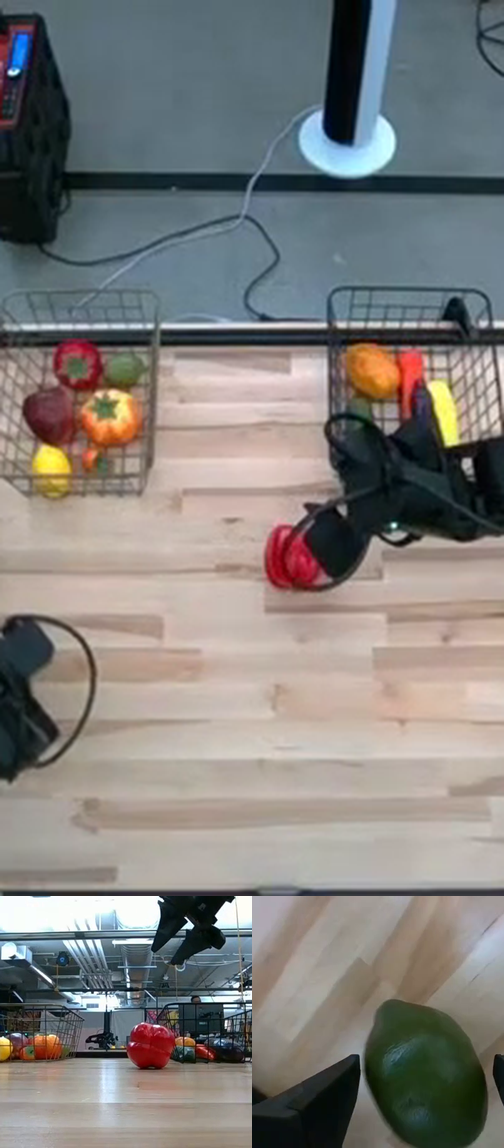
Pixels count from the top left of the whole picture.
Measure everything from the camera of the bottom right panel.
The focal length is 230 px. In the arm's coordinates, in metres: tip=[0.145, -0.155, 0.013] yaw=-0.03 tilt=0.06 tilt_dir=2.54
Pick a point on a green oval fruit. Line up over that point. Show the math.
Green oval fruit: at (425, 1074)
Spot straight below the gripper: (428, 1063)
Offset right in the picture ~ -0.002 m
Offset up in the picture ~ 0.006 m (measured parallel to the ground, though from here the point appears below the landing spot)
Picture right, in the arm's axes = (cos(yaw), sin(yaw)) = (cos(-0.03), sin(-0.03)) = (1.000, -0.030)
Picture up, in the arm's axes = (-sin(yaw), cos(yaw)) = (0.030, 1.000)
Move = offset right * picture right + offset up * picture up = -0.002 * (1.000, -0.030) + 0.006 * (0.030, 1.000) = (-0.002, 0.006) m
New position = tip + move = (0.145, -0.155) + (-0.002, 0.006) = (0.143, -0.149) m
Length of the move = sqrt((-0.002)**2 + 0.006**2) = 0.006 m
Lined up before the move (within 0.02 m)? 0.006 < 0.02, so yes
